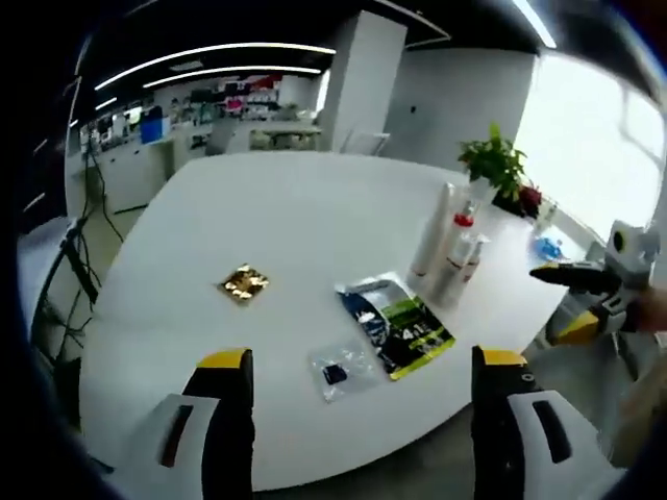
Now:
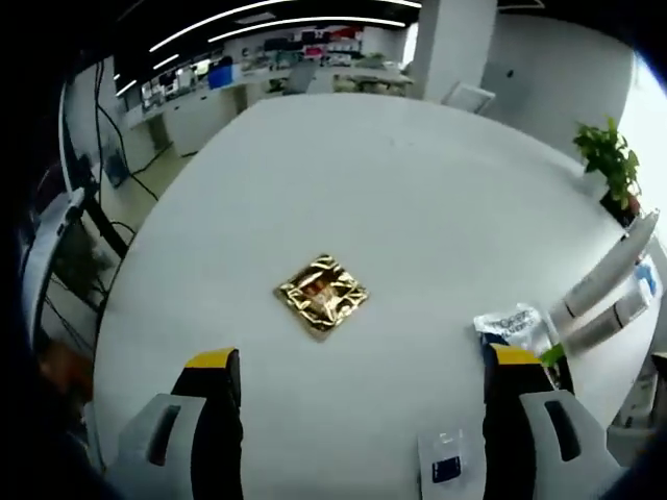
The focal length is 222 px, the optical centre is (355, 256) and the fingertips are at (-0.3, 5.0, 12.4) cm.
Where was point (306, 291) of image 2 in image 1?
[234, 283]
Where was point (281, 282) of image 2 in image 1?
[218, 280]
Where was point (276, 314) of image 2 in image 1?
[215, 297]
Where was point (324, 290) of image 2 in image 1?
[245, 281]
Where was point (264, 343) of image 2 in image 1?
[208, 316]
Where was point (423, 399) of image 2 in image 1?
[308, 330]
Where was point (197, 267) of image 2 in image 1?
[162, 280]
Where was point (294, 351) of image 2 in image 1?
[228, 314]
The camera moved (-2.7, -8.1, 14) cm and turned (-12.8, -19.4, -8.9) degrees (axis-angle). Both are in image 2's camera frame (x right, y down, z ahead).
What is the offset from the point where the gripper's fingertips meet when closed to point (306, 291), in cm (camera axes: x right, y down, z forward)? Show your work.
Match in image 1: (234, 283)
Lens distortion: significant, but it mostly cancels in the depth
Without the rotation = (234, 283) rotated by (12.8, 19.4, 8.9) degrees = (320, 221)
Shift in y = 221 − 291 = -70 px
Pixels from centre = 221 − 256 = -35 px
Depth = (focal length × move down − pixels from centre × move ahead) / shift = (222 × (-8.1) − (-35) × 14) / (-70) = (-1798.2 − (-490)) / (-70) = -1308.2 / (-70) = 18.7 cm
Right of the camera ≈ -4.3 cm
Down from the camera ≈ 3.0 cm
From the fingertips = (right, down, depth) − fingertips = (-4.3, 3.0, 18.7) − (-0.3, 5.0, 12.4) = (-4.0, -2.0, 6.3) cm
Between the fingers? no
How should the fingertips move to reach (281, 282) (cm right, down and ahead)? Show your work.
Match in image 1: (218, 280)
Lens distortion: significant, but it mostly cancels in the depth
Without the rotation = (218, 280) rotated by (12.8, 19.4, 8.9) degrees = (308, 217)
Shift in y = 217 − 282 = -65 px
Pixels from centre = 217 − 256 = -39 px
Depth = (focal length × move down − pixels from centre × move ahead) / shift = (222 × (-8.1) − (-39) × 14) / (-65) = (-1798.2 − (-546)) / (-65) = -1252.2 / (-65) = 19.3 cm
Right of the camera ≈ -6.7 cm
Down from the camera ≈ 2.4 cm
From the fingertips = (right, down, depth) − fingertips = (-6.7, 2.4, 19.3) − (-0.3, 5.0, 12.4) = (-6.4, -2.6, 6.9) cm
Between the fingers? no
